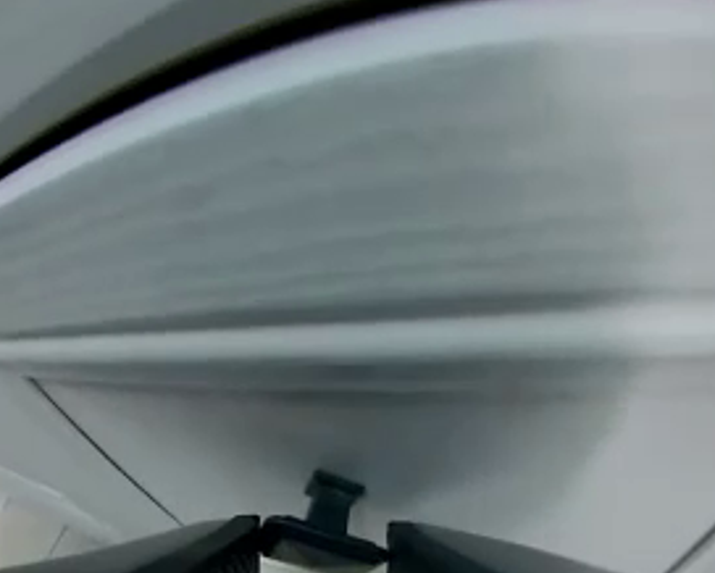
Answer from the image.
What's the distance between the spot at (385,303) and the spot at (132,235)?
(A) 44 mm
(B) 25 mm
(C) 8 mm
(D) 15 mm
A
What is the true 3D distance from the spot at (258,256) to the spot at (521,145)?
(A) 24 mm
(B) 40 mm
B
Hey, which is nearer the camera, the spot at (385,303) or the spot at (650,143)?
(A) the spot at (385,303)
(B) the spot at (650,143)
B
Need depth of the spot at (258,256) from the camera.
(A) 61 mm
(B) 28 mm
A
Please report the distance between the lens and the spot at (495,251).
(A) 97 mm
(B) 52 mm
B
